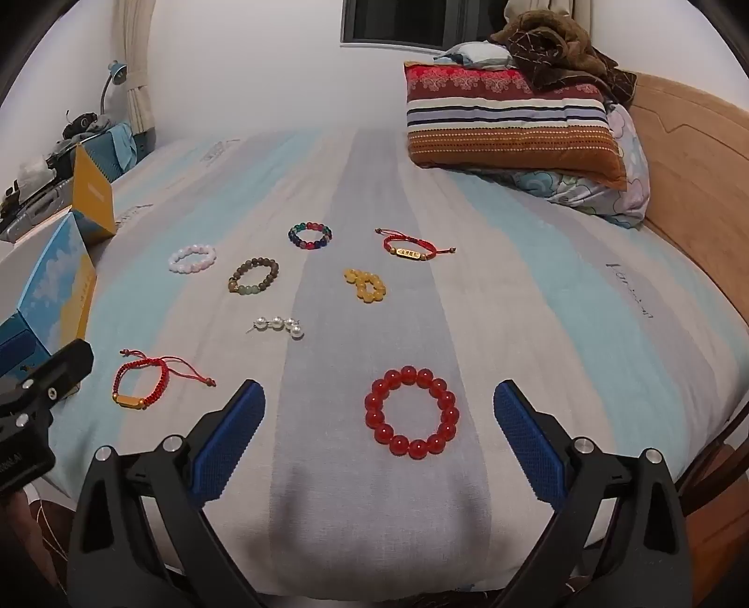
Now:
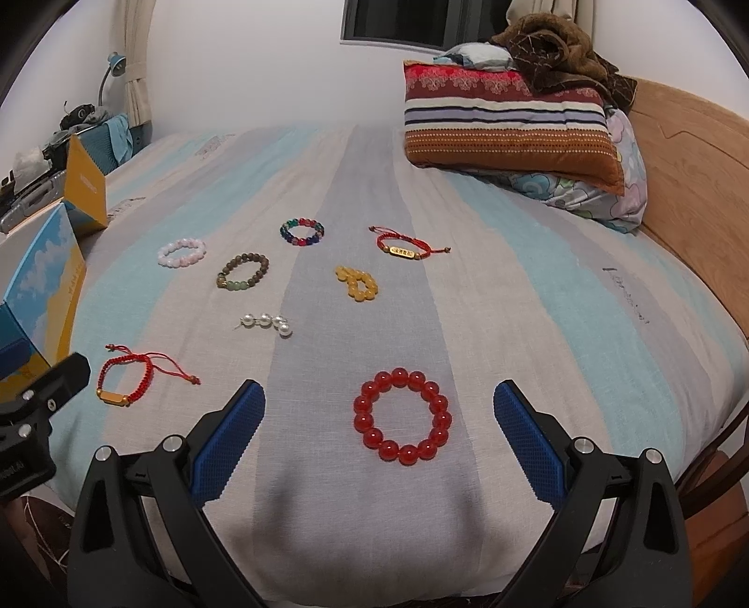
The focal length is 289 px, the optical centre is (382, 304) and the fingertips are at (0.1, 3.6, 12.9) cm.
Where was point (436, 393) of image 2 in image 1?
[444, 389]
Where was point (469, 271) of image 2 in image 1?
[474, 270]
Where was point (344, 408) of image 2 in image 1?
[354, 406]
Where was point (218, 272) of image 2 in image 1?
[229, 277]
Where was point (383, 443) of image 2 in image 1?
[394, 438]
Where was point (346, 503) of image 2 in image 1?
[356, 499]
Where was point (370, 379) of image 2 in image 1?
[380, 377]
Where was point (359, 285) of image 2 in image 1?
[367, 287]
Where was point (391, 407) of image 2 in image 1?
[401, 403]
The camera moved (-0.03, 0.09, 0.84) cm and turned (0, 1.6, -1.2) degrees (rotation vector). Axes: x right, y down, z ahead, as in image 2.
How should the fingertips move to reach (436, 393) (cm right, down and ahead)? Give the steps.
Same point in image 1: (444, 389)
Lens distortion: small
Corrected for the turn = (444, 389) rotated by (0, -1.6, 1.2) degrees = (434, 390)
Shift in y = 390 - 393 = -3 px, too small to triangulate
Estimated depth ≈ 21.1 cm
Right of the camera ≈ 4.1 cm
Down from the camera ≈ 6.8 cm
From the fingertips = (right, down, depth) - fingertips = (4.1, 6.8, 21.1) - (0.1, 3.6, 12.9) = (4.0, 3.2, 8.2) cm
Would the fingertips close on that exact spot? no
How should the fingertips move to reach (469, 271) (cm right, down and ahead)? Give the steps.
Same point in image 1: (474, 270)
Lens distortion: small
Corrected for the turn = (474, 270) rotated by (0, -1.6, 1.2) degrees = (466, 272)
Shift in x = 466 - 469 = -3 px, too small to triangulate
Estimated depth ≈ 34.1 cm
Right of the camera ≈ 10.7 cm
Down from the camera ≈ -4.1 cm
From the fingertips = (right, down, depth) - fingertips = (10.7, -4.1, 34.1) - (0.1, 3.6, 12.9) = (10.6, -7.7, 21.2) cm
Would the fingertips close on that exact spot? no
